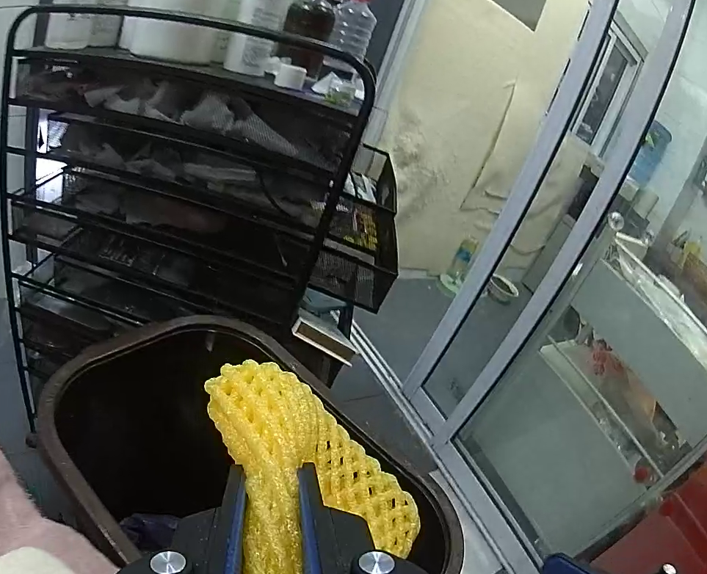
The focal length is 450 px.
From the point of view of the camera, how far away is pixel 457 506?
1.098 m

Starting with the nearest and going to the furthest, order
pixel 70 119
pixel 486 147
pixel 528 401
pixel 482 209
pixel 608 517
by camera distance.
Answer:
1. pixel 70 119
2. pixel 608 517
3. pixel 528 401
4. pixel 486 147
5. pixel 482 209

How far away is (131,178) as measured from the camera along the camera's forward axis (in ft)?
1.666

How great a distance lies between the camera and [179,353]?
0.364 metres

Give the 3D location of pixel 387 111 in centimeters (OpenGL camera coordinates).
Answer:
(13.0, 59.5, -144.6)

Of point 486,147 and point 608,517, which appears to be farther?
point 486,147

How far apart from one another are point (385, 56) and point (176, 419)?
131.7 cm

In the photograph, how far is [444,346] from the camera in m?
1.241

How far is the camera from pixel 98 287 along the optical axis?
617mm

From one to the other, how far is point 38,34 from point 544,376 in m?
1.480

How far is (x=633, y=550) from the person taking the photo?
1.947 ft

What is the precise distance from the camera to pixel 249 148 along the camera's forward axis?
48.9cm

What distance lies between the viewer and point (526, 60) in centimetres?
160.7

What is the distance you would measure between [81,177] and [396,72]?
3.655 feet

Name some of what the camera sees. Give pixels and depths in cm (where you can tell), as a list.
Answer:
- dark brown trash bin [97, 376]: 29.2 cm
- glass door [603, 238]
- black wire trolley [183, 180]
- yellow foam net sleeve [272, 450]

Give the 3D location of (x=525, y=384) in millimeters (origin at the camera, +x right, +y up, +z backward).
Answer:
(445, -231, -1075)

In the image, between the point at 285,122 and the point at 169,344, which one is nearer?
the point at 169,344

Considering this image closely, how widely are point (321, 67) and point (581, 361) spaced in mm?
843
